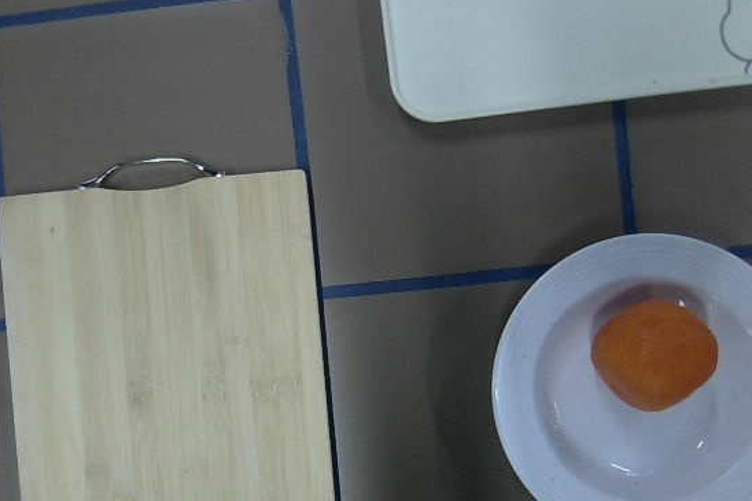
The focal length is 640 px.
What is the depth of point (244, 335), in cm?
48.4
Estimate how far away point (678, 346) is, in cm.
40.7
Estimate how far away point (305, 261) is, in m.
0.480
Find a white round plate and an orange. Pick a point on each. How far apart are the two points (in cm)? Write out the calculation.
White round plate: at (664, 475), depth ~ 46.5 cm
Orange: at (652, 352), depth ~ 41.0 cm
Gap across the image ~ 10.2 cm
Depth gap = 46.5 - 41.0 = 5.5 cm
Straight-line distance = sqrt(gap across the image**2 + depth gap**2) = sqrt(10.2**2 + 5.5**2) = 11.6 cm
